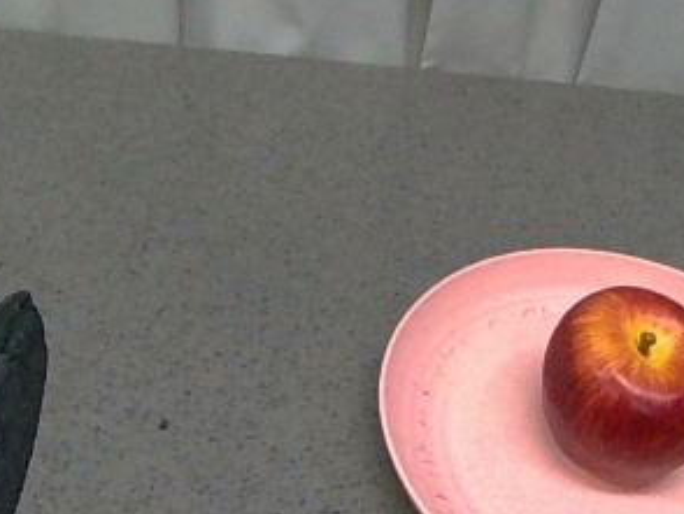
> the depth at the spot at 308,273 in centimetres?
54.1
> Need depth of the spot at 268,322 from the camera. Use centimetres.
50.8
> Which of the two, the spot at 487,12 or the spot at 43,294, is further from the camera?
spot at 487,12
